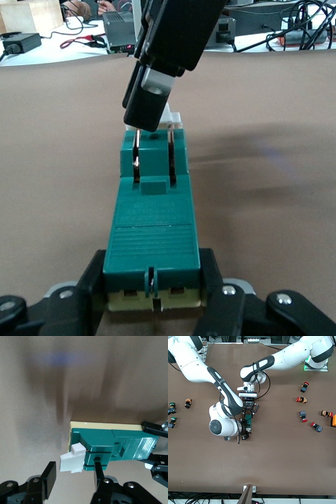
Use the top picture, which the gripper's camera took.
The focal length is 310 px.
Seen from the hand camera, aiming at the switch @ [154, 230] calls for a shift up.
